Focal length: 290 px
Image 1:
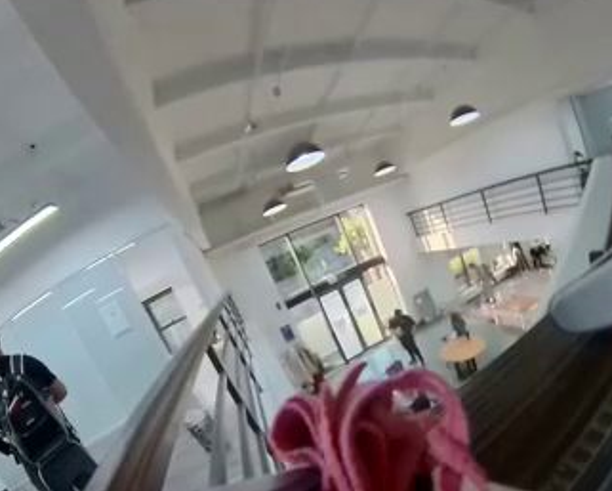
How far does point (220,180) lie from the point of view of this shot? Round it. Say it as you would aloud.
six hundred forty-nine centimetres

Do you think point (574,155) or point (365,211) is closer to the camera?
point (574,155)

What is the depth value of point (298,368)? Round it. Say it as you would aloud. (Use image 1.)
seven hundred five centimetres

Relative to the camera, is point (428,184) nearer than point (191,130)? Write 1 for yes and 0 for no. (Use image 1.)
0

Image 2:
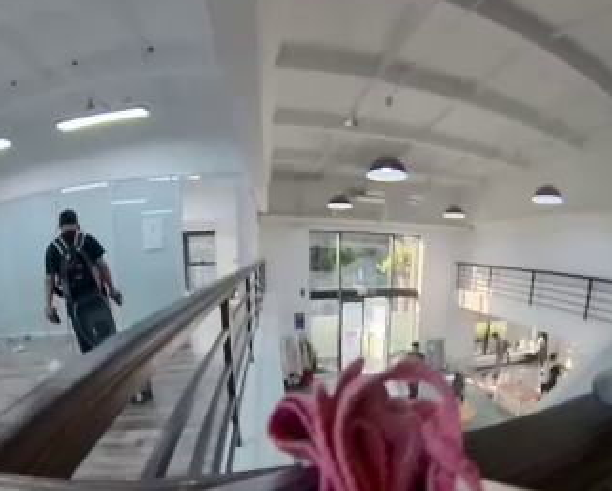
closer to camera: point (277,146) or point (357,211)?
point (277,146)

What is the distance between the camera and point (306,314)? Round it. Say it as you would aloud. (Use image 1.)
seven hundred eighty centimetres

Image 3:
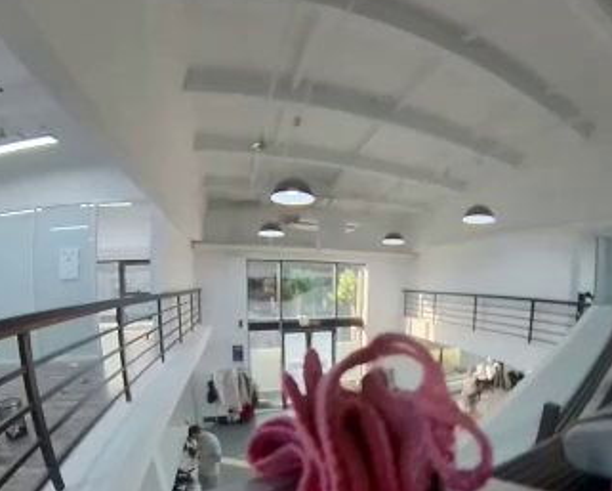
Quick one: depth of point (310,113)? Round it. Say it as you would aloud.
four hundred twenty-eight centimetres

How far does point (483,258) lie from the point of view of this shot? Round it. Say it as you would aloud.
five hundred fifty-nine centimetres

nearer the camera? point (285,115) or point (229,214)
point (285,115)

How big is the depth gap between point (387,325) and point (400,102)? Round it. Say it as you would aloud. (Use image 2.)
three hundred seventy-nine centimetres

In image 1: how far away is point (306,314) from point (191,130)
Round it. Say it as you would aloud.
five hundred twenty-six centimetres

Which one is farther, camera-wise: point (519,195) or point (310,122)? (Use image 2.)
point (519,195)

